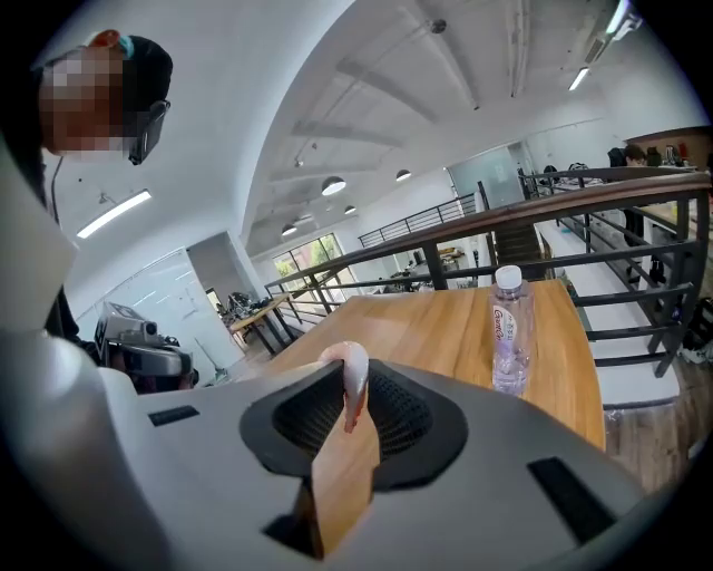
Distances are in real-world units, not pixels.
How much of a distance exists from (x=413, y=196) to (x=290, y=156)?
4.051m

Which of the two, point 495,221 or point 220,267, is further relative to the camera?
point 220,267

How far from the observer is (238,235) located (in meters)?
2.398

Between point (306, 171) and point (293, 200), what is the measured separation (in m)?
1.437

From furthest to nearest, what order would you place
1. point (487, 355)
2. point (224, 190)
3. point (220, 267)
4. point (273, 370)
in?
point (220, 267) > point (224, 190) > point (273, 370) > point (487, 355)

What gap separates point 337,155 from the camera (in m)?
3.373

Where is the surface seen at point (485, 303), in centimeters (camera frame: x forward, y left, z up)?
(44.2, -38.7, -5.9)

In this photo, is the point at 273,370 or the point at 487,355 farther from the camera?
the point at 273,370

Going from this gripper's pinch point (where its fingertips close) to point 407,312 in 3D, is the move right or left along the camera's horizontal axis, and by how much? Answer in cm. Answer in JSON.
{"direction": "right", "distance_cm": 18.4}

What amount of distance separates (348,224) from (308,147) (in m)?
4.446

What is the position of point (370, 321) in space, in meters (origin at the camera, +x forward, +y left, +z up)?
(0.651, -0.048, -0.146)

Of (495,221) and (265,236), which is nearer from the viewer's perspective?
(495,221)

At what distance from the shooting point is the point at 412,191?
5.083 metres

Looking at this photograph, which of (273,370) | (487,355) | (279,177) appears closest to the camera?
(487,355)

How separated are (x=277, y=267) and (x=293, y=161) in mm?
3656

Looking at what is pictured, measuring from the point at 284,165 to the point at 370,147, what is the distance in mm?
2188

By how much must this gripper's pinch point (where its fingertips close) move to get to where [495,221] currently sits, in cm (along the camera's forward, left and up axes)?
(25.6, -37.2, 22.2)

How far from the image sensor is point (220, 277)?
3.975 m

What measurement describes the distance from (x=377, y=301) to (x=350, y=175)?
4971mm

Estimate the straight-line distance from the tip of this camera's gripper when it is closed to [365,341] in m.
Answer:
0.466

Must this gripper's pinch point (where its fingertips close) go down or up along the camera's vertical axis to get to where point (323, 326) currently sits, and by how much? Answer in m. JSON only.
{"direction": "down", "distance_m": 0.147}

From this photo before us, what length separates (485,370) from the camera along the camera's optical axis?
27.7cm

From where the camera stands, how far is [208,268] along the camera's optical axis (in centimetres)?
375.3

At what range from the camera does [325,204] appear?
558.3 cm

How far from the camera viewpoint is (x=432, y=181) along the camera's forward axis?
14.936 feet

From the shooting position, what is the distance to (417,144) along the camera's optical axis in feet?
12.344

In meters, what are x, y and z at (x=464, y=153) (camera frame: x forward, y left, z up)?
(3.659, -3.044, 3.772)
